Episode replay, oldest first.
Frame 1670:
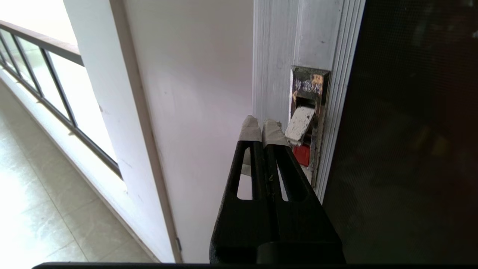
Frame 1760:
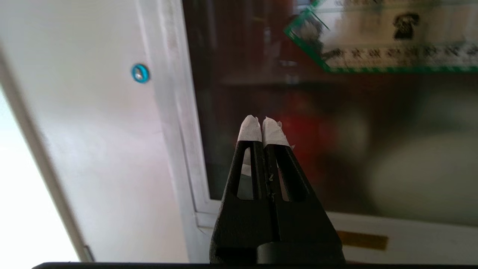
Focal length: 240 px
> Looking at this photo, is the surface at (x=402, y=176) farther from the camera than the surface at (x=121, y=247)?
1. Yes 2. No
2. No
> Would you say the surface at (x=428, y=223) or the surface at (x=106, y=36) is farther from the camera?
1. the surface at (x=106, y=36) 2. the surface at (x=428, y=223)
1. the surface at (x=106, y=36)
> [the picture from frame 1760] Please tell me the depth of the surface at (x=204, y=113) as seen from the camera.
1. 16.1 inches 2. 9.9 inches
1. 16.1 inches
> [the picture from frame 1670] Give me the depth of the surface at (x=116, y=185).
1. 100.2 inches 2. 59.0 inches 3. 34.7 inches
2. 59.0 inches
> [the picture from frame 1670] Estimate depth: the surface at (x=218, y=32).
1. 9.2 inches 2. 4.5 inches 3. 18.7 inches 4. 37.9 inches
3. 18.7 inches
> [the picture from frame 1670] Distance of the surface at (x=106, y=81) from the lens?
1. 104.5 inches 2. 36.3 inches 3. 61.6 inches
2. 36.3 inches
